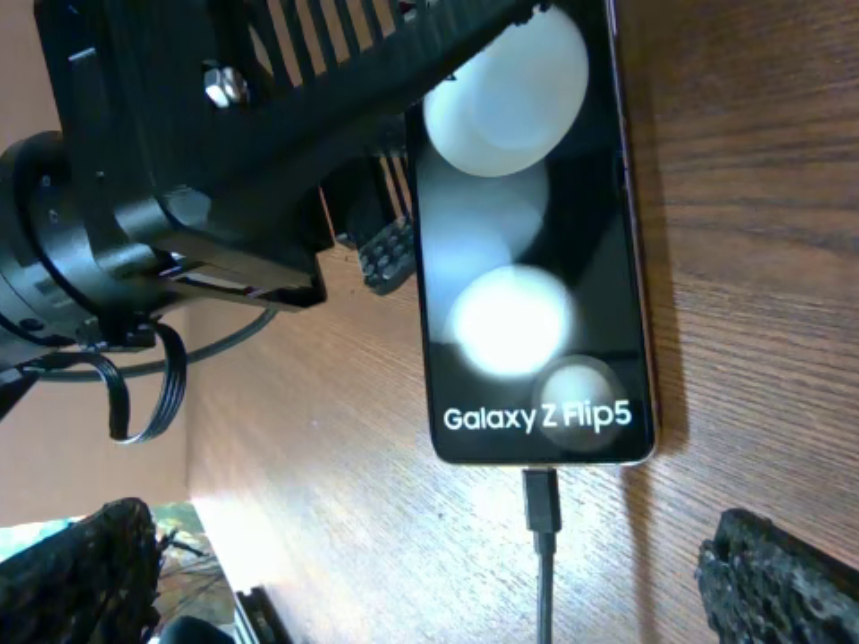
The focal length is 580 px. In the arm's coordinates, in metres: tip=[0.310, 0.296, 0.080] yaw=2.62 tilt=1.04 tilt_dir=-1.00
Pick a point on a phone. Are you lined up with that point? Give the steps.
Phone: at (534, 310)
Where the gripper would land if lowered straight down: (740, 457)
Offset right in the picture ≈ -0.050 m
Offset up in the picture ≈ 0.036 m
Picture right, in the arm's axes = (cos(yaw), sin(yaw)) = (cos(2.62), sin(2.62)) = (-0.867, 0.498)
Picture up, in the arm's axes = (-sin(yaw), cos(yaw)) = (-0.498, -0.867)
Move = offset right · picture right + offset up · picture up = -0.050 · (-0.867, 0.498) + 0.036 · (-0.498, -0.867) = (0.025, -0.056) m
Target = tip + move = (0.310, 0.296) + (0.025, -0.056) = (0.335, 0.240) m
Length of the move = √(0.025² + (-0.056)²) = 0.061 m
Lined up (within 0.02 m)? 0.061 ≥ 0.02, so no
